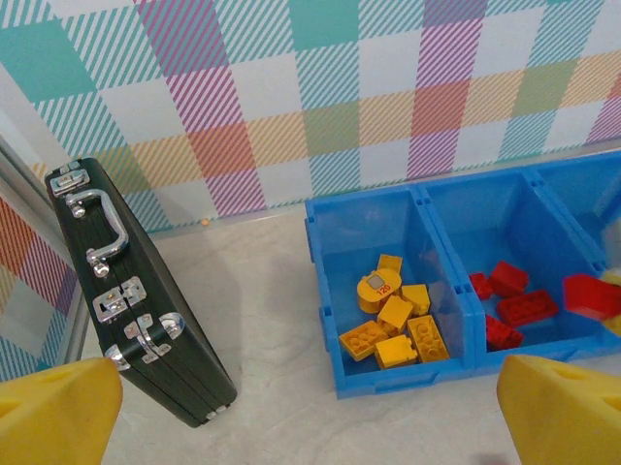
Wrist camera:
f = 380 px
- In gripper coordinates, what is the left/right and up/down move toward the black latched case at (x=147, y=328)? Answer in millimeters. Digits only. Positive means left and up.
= (+124, -127)
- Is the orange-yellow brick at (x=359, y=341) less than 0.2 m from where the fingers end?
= No
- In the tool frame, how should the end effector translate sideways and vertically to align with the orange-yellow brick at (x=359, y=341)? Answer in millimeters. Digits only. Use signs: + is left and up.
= (-67, -254)
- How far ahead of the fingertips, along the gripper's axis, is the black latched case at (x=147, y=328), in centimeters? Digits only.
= 16.8
